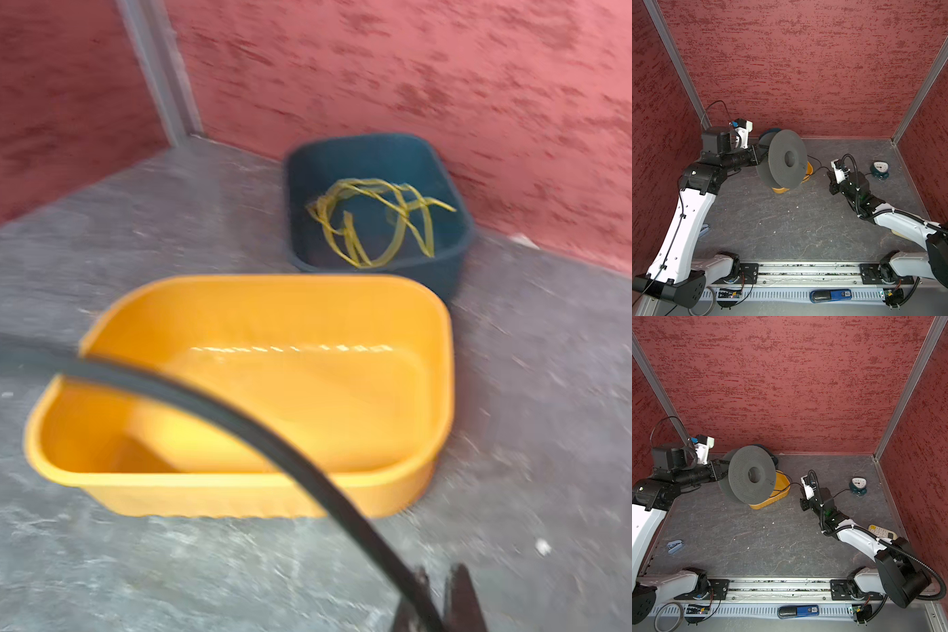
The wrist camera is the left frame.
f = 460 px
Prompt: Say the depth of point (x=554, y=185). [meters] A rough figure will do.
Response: 0.43 m.

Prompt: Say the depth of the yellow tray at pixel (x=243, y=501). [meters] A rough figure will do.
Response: 0.27 m.

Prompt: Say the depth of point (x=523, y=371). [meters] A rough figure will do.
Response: 0.34 m.

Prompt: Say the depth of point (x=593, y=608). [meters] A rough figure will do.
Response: 0.22 m.

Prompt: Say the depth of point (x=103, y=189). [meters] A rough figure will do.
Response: 0.67 m.

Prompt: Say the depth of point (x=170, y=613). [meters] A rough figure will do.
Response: 0.28 m.

